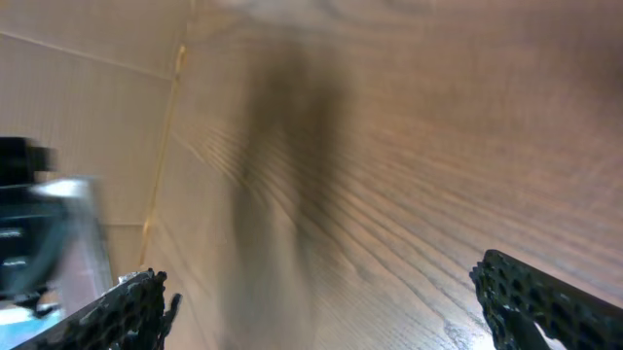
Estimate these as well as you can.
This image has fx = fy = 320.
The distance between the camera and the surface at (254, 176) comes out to 42 cm.
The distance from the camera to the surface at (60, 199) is 21 cm.
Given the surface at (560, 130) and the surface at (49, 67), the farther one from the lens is the surface at (49, 67).
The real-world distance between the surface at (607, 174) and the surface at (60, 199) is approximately 32 cm.
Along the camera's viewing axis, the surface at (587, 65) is 16 cm out.
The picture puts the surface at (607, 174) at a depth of 15 cm.
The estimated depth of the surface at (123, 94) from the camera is 71 cm.
